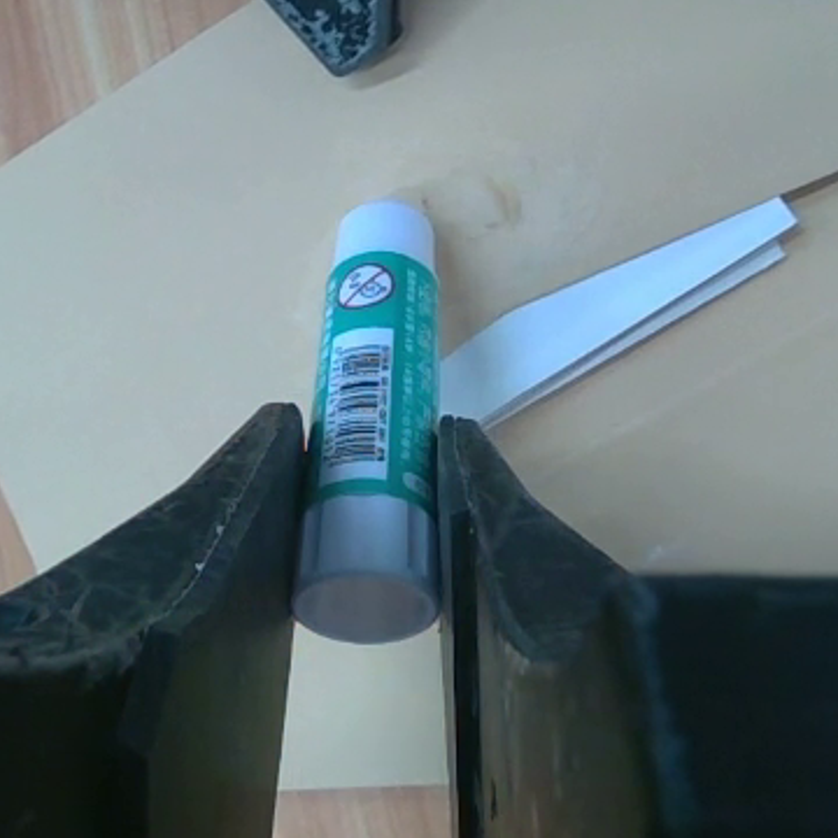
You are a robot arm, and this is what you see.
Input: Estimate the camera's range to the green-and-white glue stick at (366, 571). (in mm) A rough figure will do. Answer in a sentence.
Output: It's about 123 mm away.
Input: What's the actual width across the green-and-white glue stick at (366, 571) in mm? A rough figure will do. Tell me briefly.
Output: Something like 18 mm.
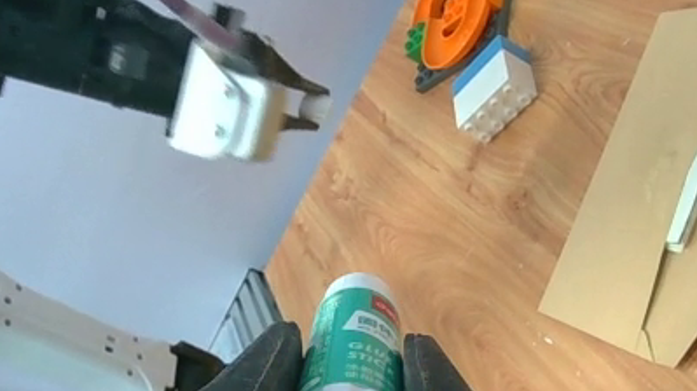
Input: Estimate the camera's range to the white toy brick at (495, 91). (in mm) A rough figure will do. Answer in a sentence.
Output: It's about 595 mm away.
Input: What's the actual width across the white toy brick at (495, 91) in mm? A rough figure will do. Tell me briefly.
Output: Something like 81 mm.
